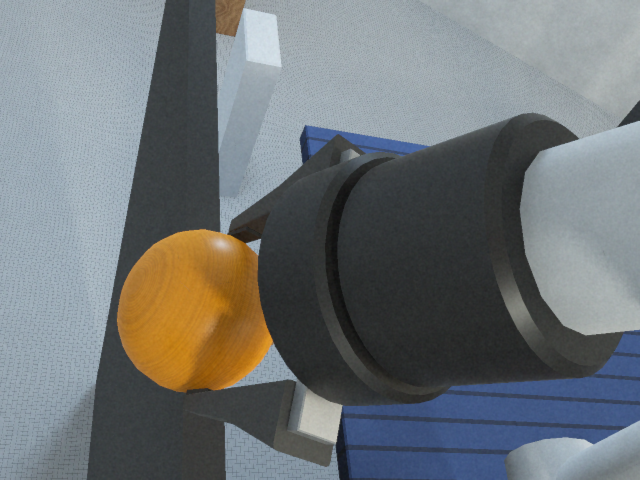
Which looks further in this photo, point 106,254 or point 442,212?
point 106,254

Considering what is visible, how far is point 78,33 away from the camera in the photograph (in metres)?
2.056

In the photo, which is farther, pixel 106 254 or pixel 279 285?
pixel 106 254

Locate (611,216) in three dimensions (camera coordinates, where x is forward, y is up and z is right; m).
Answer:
(0.169, 0.005, 0.067)

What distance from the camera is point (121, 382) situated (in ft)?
2.523

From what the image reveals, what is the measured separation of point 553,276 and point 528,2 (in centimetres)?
263.2

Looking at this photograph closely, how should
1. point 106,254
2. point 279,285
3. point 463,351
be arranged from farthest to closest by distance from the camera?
1. point 106,254
2. point 279,285
3. point 463,351

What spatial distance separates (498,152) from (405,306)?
4.7 centimetres

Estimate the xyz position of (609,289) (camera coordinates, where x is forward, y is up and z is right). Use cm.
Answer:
(17.3, -1.2, 6.8)

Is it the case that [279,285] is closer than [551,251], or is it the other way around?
[551,251]

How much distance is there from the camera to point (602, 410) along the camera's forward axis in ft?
2.654

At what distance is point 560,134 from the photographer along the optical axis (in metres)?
0.209

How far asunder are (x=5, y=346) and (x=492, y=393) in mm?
1032

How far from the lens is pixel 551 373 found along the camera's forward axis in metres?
0.191

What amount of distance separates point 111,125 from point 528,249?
1.819 m

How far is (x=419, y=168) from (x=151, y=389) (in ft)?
1.114

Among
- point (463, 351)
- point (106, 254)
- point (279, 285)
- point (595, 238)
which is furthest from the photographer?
point (106, 254)

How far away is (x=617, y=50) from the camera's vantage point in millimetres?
2549

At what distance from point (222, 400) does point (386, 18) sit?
249.5 centimetres

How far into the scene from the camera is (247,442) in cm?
146.9

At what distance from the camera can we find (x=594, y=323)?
0.185 m

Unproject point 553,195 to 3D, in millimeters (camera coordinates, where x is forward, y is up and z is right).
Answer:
(180, 11, 57)

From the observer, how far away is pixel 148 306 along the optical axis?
0.955 ft
